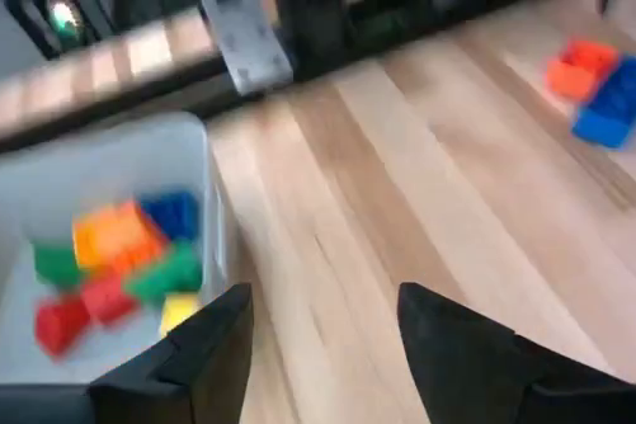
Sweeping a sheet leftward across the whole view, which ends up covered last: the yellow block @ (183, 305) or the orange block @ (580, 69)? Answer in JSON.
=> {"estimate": "the yellow block"}
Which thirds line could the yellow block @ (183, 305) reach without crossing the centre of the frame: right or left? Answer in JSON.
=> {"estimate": "left"}
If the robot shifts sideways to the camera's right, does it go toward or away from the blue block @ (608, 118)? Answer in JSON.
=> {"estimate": "toward"}
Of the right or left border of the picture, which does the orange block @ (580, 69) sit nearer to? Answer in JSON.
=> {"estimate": "right"}
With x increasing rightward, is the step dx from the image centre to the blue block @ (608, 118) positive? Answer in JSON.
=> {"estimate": "yes"}
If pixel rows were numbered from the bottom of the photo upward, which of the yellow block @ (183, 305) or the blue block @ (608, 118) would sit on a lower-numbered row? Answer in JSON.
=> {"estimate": "the yellow block"}
